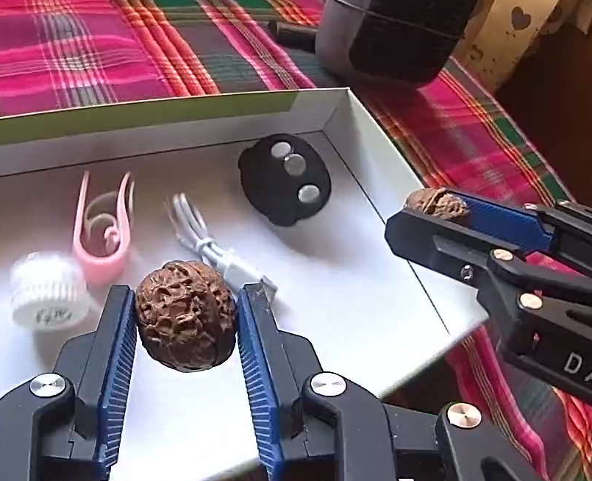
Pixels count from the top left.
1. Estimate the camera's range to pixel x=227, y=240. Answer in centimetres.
19.9
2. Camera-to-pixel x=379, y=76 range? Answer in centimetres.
31.7
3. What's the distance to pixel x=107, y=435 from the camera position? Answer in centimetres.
7.2
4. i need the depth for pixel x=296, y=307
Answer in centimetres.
19.7
